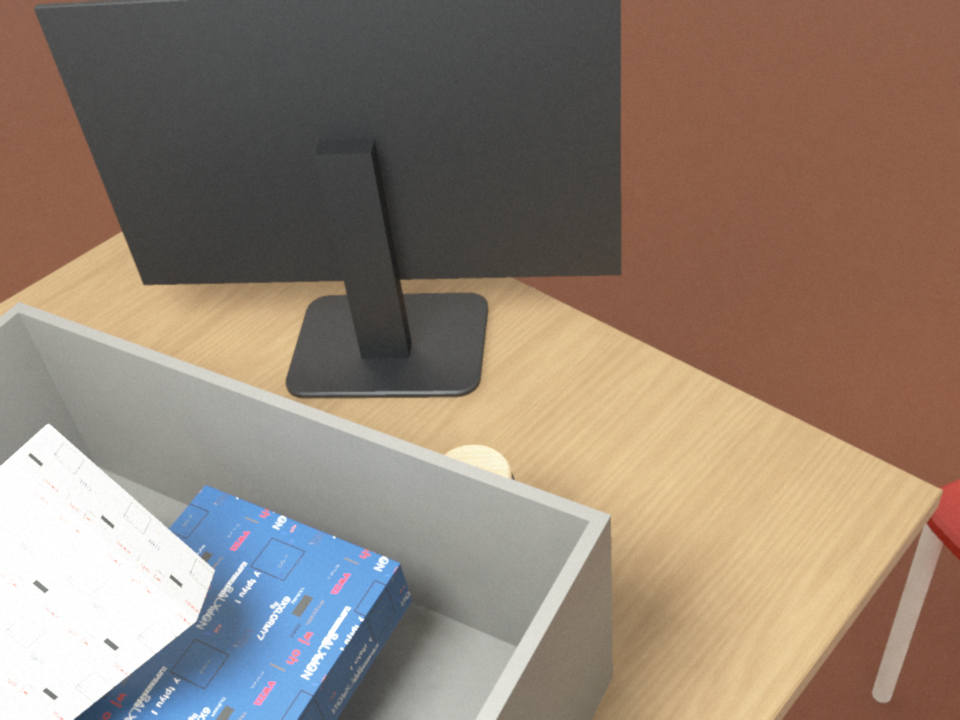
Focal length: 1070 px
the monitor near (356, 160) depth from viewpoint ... 103 cm
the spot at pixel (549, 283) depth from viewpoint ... 245 cm
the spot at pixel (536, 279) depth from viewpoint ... 247 cm
